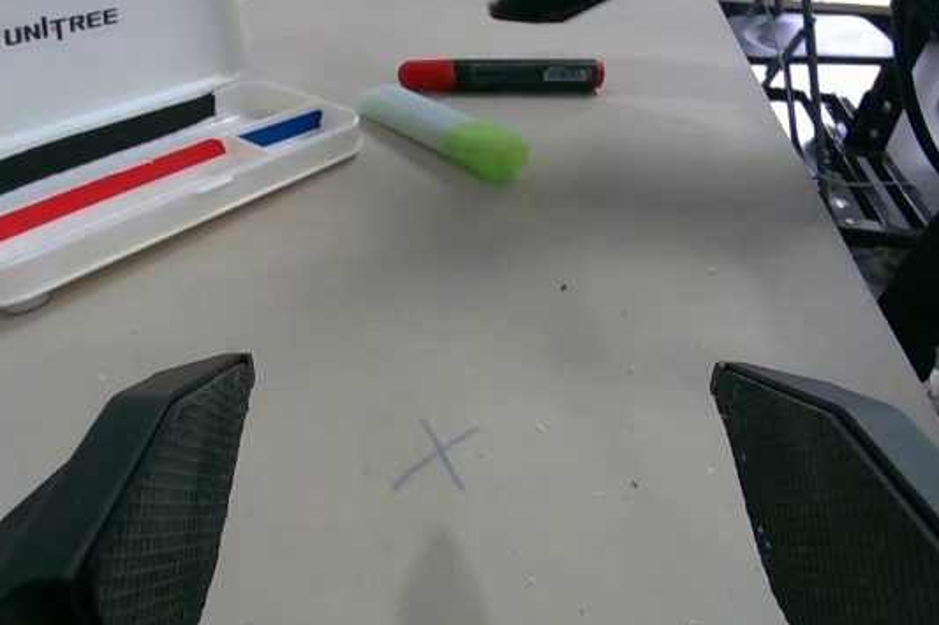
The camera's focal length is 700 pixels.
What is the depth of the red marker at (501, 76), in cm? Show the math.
Physical span ≈ 12.8 cm
Opposite edges: (399, 76), (603, 76)
Span in pixels = 603 − 399 = 204 px
Distance = focal length × physical span / span in pixels = 700 × 12.8 / 204 = 43.9 cm
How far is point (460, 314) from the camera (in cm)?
24.5
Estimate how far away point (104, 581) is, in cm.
6.0
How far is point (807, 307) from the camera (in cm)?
26.0
